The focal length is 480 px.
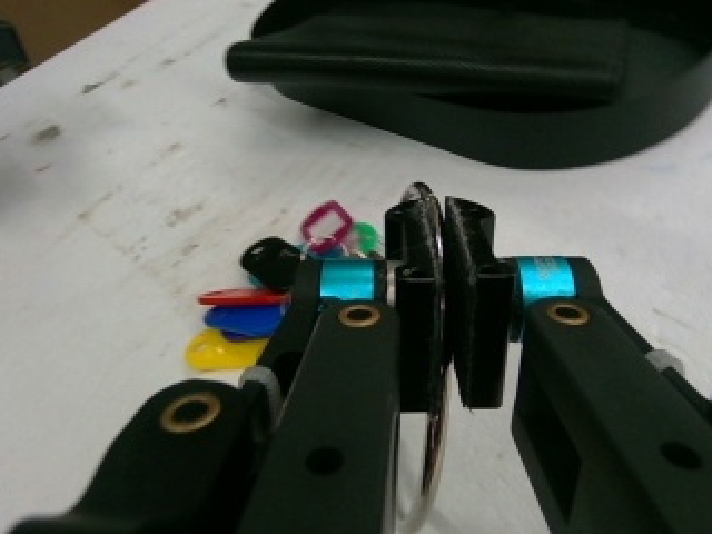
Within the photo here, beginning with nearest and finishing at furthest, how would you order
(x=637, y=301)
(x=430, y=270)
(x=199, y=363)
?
(x=430, y=270) < (x=637, y=301) < (x=199, y=363)

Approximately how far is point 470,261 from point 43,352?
0.22 metres

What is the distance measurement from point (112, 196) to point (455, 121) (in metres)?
0.21

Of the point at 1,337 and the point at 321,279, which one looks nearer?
the point at 321,279

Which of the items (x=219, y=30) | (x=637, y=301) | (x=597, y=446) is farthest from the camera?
(x=219, y=30)

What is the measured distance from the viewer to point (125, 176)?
1.037ft

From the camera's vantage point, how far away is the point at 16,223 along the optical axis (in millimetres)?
317

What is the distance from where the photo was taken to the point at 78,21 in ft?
5.13

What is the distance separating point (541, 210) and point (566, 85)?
0.161 ft

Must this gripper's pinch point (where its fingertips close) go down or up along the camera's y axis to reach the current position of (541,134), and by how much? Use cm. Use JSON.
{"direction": "up", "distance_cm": 6.3}

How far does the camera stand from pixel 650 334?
0.14 meters

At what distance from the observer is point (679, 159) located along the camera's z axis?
0.19 meters

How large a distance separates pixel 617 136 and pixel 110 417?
22.9 cm

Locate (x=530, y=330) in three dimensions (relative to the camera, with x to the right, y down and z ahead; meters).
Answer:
(0.028, 0.010, 0.074)

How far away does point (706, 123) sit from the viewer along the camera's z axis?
195 mm

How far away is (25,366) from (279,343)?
200mm

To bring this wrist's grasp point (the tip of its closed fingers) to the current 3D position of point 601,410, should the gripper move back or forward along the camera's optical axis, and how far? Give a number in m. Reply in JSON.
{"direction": "back", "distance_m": 0.057}

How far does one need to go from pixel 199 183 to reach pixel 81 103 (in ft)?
0.70

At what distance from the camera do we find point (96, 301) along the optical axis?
243 mm

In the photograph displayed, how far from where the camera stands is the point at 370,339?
7.1cm

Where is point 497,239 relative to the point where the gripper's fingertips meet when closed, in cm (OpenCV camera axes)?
(3.8, -2.0, 7.7)

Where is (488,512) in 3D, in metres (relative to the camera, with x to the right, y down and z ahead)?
(0.036, 0.067, 0.129)

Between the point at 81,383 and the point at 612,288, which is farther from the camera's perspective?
the point at 81,383

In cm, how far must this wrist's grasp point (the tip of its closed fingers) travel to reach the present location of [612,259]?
9.4

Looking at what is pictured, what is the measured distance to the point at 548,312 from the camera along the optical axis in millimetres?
74

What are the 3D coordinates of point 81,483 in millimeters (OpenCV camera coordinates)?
(-97, 77, 178)

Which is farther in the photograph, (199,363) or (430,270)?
(199,363)
